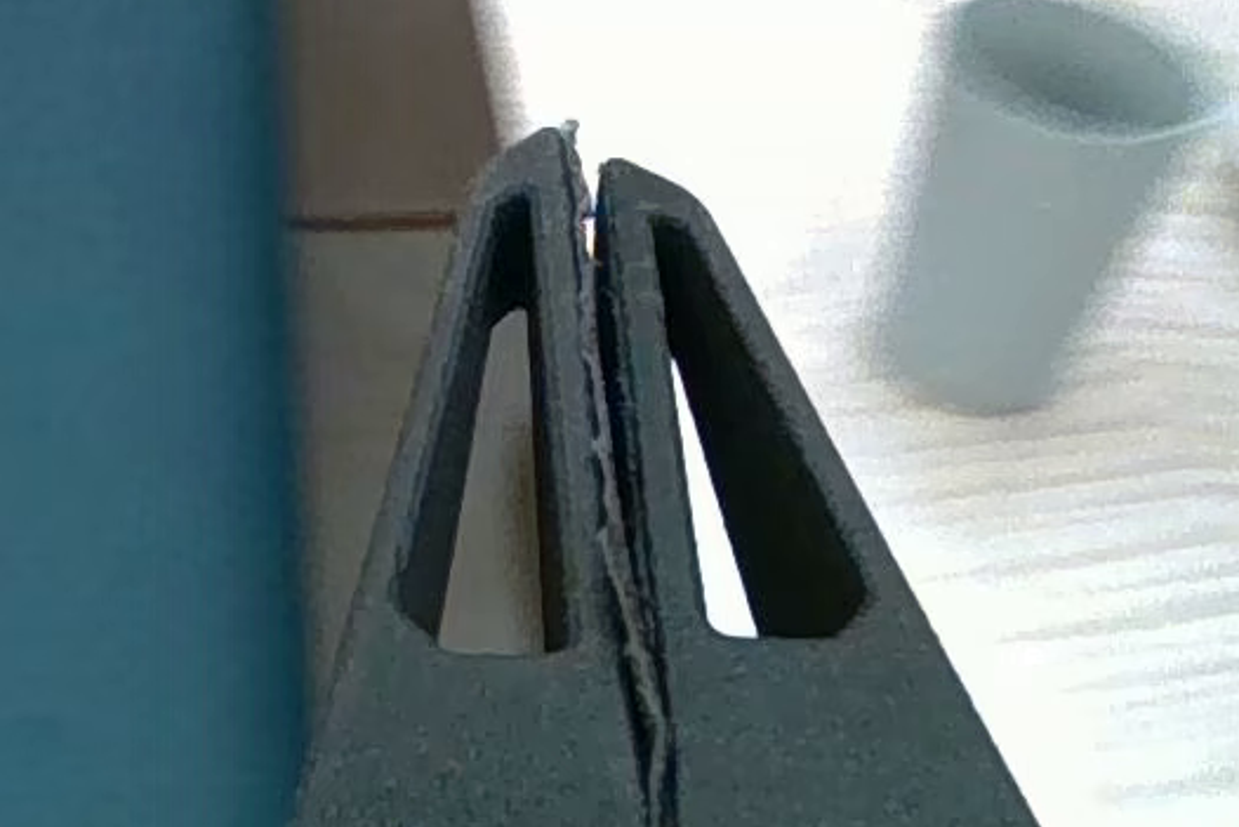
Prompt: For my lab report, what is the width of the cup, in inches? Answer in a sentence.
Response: I'd estimate 2.6 inches.

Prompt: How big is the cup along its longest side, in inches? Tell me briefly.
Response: Around 5.0 inches long.

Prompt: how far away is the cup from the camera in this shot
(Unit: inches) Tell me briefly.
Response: Close to 16.4 inches.

